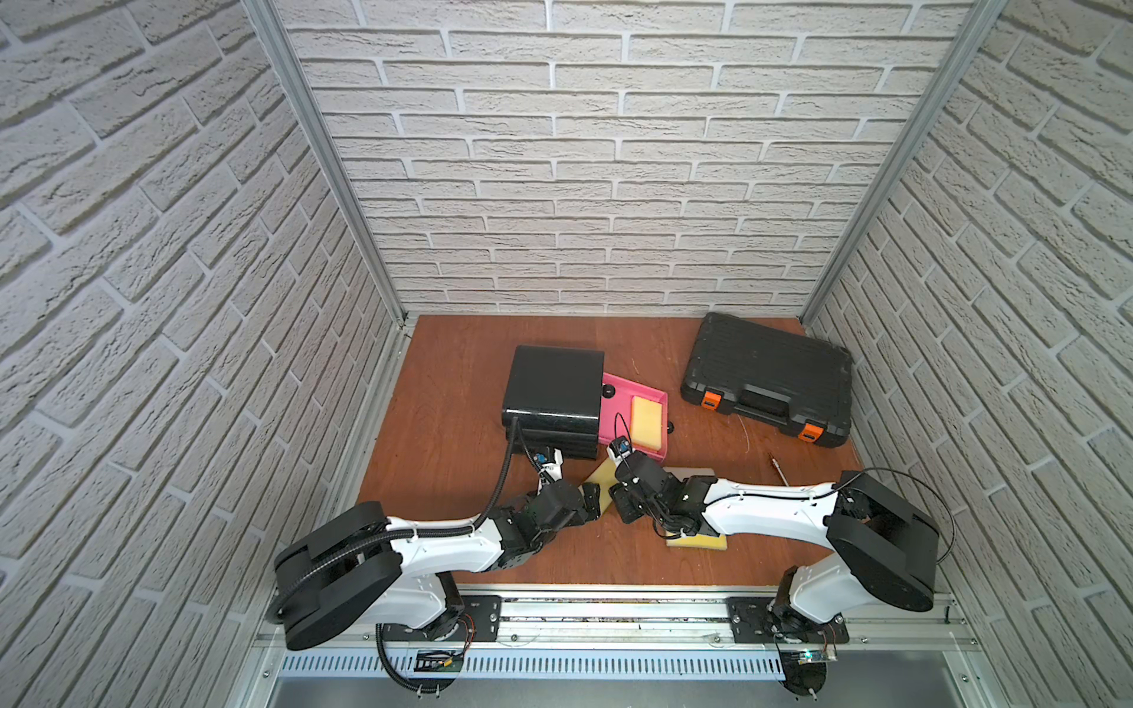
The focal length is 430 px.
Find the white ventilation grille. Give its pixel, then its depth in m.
(291, 667), 0.712 m
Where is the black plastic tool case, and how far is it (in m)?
(796, 383), 1.000 m
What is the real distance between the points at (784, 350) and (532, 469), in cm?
70.2
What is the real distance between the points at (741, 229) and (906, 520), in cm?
78.5
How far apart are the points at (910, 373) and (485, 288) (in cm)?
102.4
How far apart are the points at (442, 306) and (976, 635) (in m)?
1.37
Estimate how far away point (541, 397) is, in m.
0.84
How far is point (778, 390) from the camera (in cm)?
98.6
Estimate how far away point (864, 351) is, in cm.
102.9
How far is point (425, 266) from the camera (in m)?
1.15
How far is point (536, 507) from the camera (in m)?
0.66
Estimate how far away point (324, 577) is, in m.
0.45
